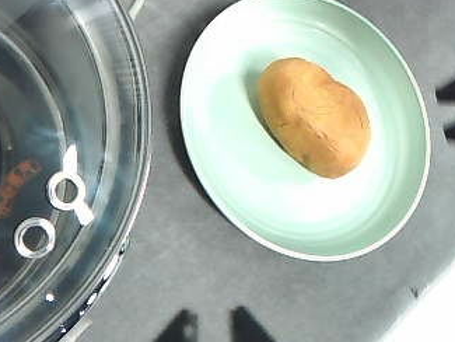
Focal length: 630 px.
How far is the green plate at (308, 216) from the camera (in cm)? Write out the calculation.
Physical size ≈ 20.5 cm
Edges: (242, 0), (368, 252)
Size in pixels = √((368 − 242)² + (252 − 0)²) = 282 px
Depth = focal length × physical size ÷ size in pixels = 630 × 20.5 ÷ 282 = 45.8 cm
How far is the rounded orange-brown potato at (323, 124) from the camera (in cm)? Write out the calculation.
Physical size ≈ 9.2 cm
Edges: (261, 77), (364, 155)
Size in pixels = √((364 − 261)² + (155 − 77)²) = 129 px
Depth = focal length × physical size ÷ size in pixels = 630 × 9.2 ÷ 129 = 44.9 cm
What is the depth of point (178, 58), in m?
0.465
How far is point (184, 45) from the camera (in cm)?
46.8
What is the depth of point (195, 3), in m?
0.480
